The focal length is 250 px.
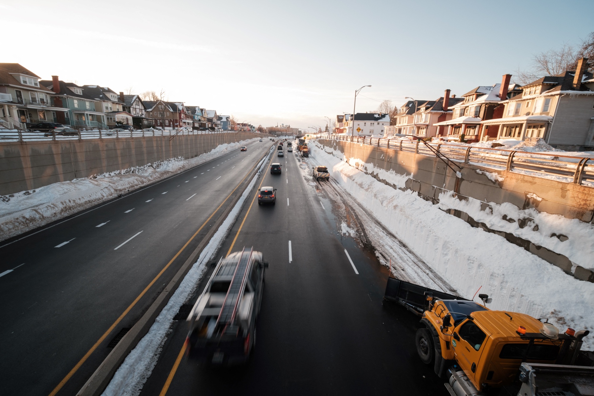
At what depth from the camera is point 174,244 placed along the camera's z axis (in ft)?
43.1

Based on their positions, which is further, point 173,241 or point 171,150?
point 171,150

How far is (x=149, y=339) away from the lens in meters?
7.04

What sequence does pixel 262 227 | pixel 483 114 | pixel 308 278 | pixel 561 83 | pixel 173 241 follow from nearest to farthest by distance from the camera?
1. pixel 308 278
2. pixel 173 241
3. pixel 262 227
4. pixel 561 83
5. pixel 483 114

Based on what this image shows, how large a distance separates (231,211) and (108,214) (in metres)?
8.32

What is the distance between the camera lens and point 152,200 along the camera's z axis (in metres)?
21.2

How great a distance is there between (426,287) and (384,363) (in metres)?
3.81

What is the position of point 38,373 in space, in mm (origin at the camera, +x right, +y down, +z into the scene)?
(-6246, 4248, 6020)

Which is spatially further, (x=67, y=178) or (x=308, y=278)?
(x=67, y=178)

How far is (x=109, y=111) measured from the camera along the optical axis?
58500 mm

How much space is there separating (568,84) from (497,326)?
42.2 m

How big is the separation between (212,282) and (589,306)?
10.7 m

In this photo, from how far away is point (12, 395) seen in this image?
5.47m

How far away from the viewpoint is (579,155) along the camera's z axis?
12.2 meters

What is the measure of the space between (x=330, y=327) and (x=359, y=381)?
72.5 inches

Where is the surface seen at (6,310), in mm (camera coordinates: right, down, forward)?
(-9285, 3613, 7977)

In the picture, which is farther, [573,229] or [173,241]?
[173,241]

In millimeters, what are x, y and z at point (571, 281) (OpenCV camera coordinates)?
(8558, 2589, 7758)

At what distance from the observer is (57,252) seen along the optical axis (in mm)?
11828

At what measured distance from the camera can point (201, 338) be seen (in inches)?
228

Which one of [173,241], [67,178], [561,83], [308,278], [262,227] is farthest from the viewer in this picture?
[561,83]

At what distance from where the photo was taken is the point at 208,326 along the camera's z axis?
5906mm

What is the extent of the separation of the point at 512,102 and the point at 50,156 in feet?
178
